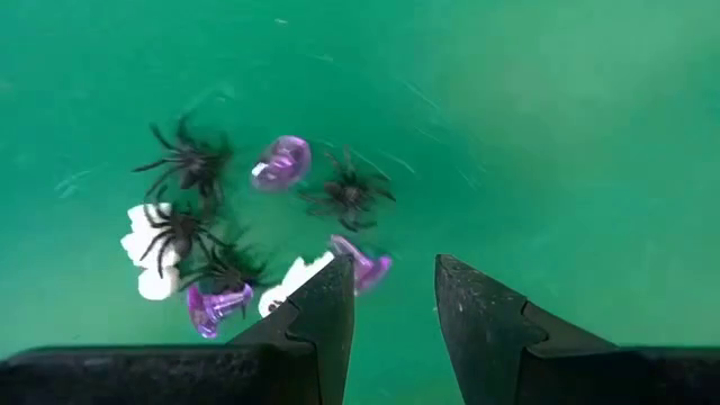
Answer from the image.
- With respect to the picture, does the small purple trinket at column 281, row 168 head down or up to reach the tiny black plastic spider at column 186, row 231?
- down
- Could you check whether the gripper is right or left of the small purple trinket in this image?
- right
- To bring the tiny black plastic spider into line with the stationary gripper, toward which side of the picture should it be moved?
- right
